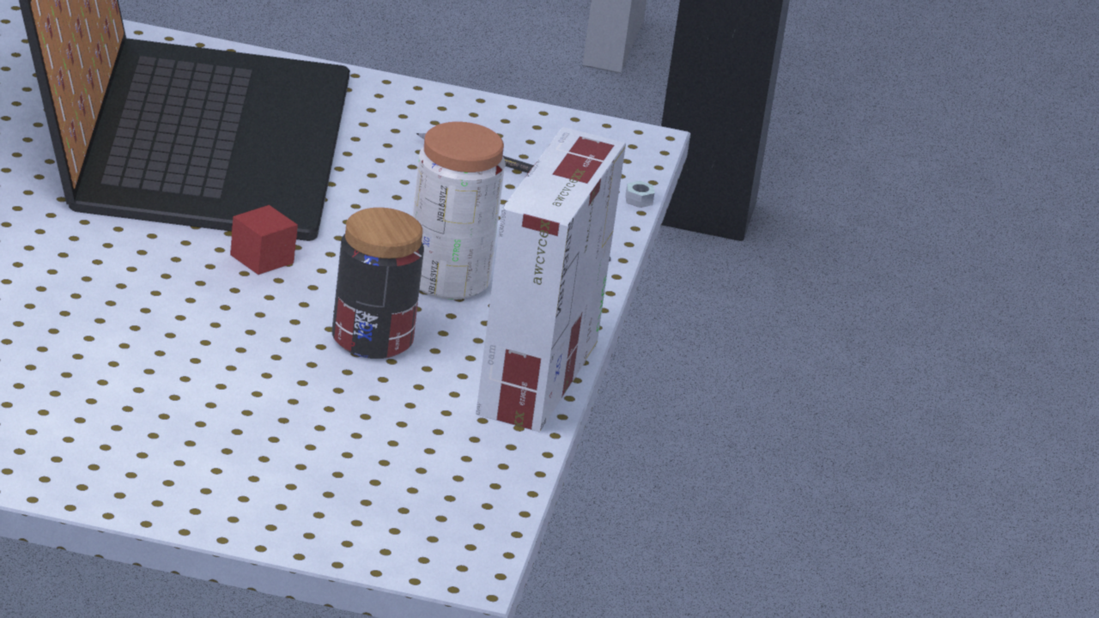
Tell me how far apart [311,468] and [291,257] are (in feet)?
1.100

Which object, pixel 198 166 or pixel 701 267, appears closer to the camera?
pixel 198 166

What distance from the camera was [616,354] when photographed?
4.730 meters

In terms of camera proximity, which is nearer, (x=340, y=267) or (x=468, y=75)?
(x=340, y=267)

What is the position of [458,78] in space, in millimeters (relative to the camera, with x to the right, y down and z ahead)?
(-125, -315, 5308)

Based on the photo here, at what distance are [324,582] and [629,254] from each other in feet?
2.059

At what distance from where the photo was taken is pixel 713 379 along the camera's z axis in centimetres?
470.6

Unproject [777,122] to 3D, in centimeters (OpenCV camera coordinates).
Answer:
(31.1, -25.5, 530.7)

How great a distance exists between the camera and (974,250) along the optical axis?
16.608 feet

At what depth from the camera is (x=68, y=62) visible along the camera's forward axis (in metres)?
3.599

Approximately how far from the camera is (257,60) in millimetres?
3852

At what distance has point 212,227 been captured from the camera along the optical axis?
3576 millimetres

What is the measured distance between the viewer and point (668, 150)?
3816 mm

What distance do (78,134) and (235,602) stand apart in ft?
2.497

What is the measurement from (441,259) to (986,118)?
80.14 inches

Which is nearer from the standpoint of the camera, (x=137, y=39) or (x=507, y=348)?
(x=507, y=348)

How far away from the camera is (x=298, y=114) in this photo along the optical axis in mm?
3765
